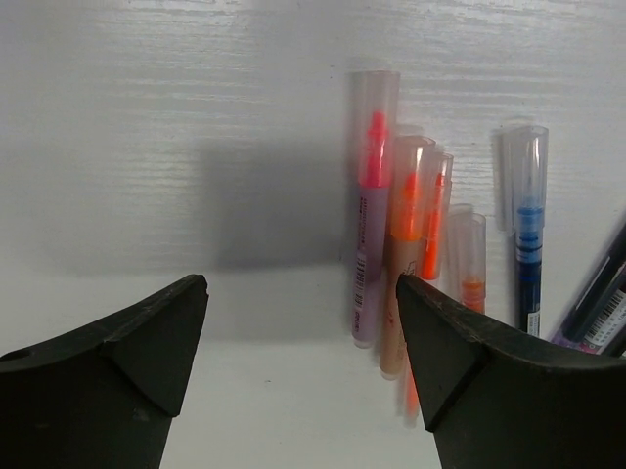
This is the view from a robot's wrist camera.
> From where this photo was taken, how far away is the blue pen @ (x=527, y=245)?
That's 15.6 centimeters.
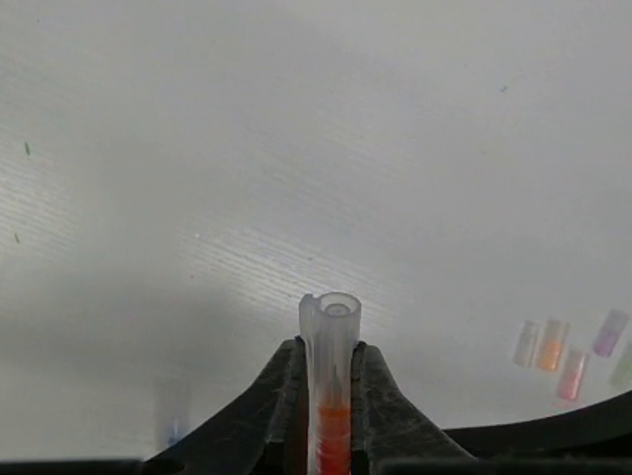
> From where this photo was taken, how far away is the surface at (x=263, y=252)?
That's 33.9 centimeters.
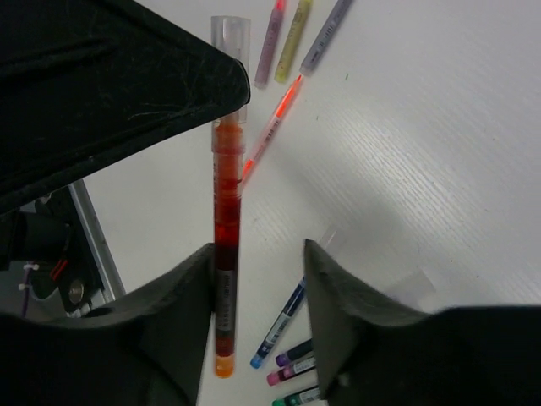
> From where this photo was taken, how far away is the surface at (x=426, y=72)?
That's 25.7 centimeters.
